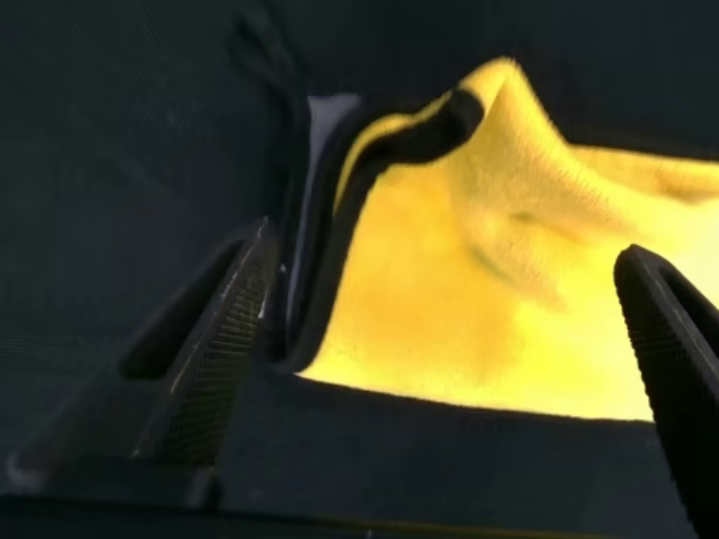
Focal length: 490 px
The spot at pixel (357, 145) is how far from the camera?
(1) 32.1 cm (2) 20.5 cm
2
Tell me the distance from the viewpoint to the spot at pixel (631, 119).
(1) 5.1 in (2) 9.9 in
2
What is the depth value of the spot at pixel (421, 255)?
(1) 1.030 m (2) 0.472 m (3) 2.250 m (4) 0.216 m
4
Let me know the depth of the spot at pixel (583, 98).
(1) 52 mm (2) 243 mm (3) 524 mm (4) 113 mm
2
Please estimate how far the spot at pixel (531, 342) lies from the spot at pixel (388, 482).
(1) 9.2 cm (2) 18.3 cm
1
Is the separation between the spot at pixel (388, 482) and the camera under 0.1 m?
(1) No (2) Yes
1
